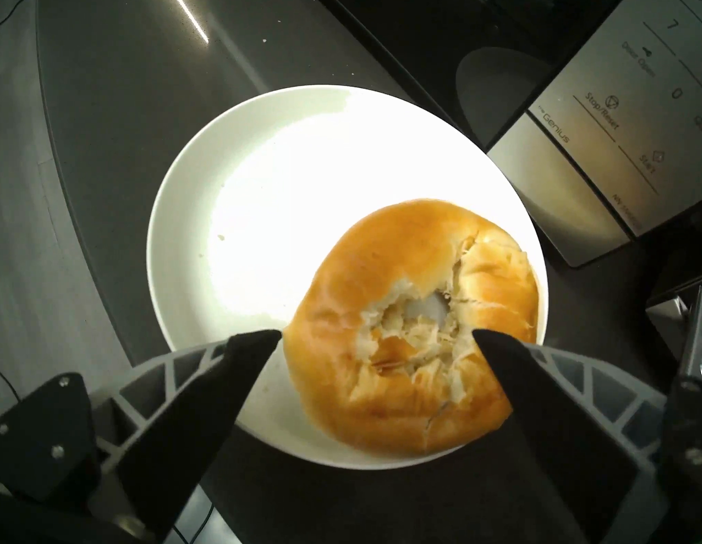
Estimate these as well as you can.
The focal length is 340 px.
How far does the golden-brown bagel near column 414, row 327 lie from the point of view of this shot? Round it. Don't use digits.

Five inches.

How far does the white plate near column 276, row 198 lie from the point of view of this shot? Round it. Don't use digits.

Six inches.

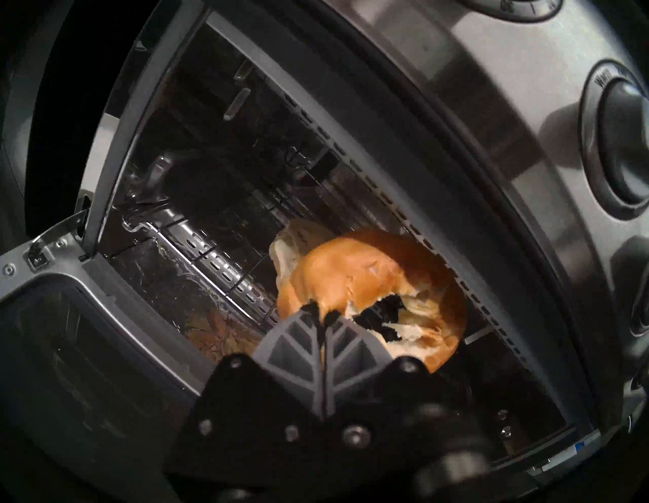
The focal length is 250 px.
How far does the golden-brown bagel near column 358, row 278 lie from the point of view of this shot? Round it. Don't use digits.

Five inches.

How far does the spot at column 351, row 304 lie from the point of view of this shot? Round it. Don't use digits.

Four inches.

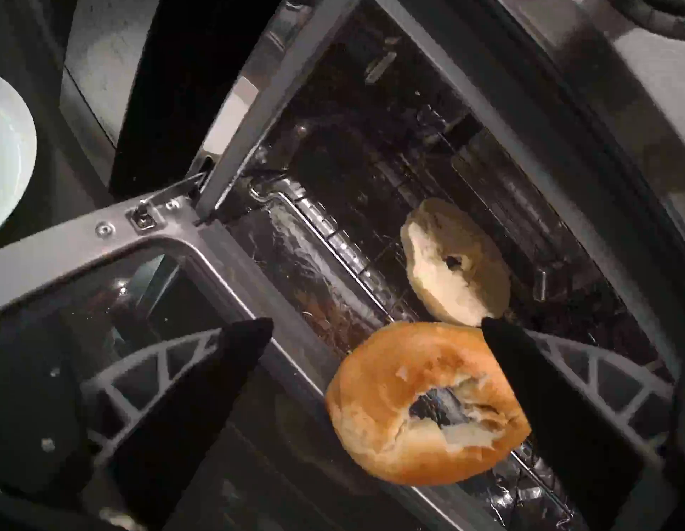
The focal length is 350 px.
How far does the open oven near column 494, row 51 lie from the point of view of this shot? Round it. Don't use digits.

Four inches.

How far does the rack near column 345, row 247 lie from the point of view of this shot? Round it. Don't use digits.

Eleven inches.

